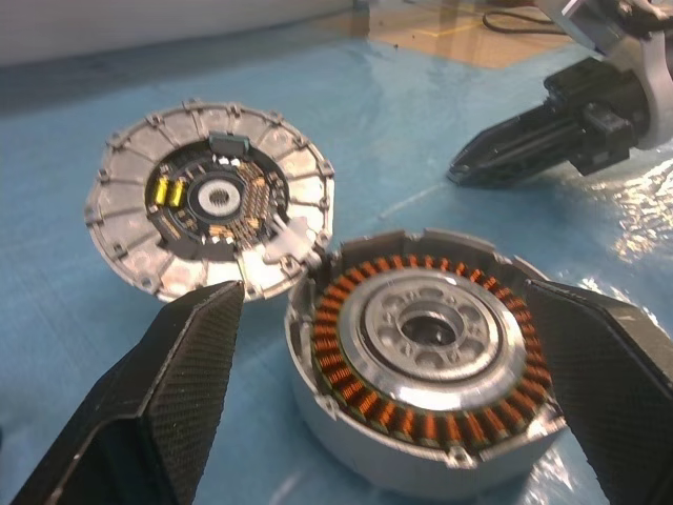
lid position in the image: (211, 200)
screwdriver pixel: Not found.
